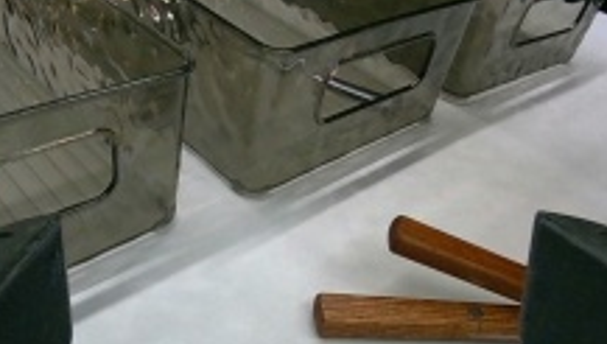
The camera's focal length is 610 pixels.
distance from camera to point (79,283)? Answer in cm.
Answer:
22.4 cm.
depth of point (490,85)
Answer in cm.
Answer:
41.0 cm.
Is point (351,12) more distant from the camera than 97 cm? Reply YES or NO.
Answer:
NO.
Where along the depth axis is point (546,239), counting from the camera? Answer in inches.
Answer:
3.6 in.
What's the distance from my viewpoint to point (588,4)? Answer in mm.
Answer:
434 mm.
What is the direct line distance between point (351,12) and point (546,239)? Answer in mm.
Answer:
323 mm.
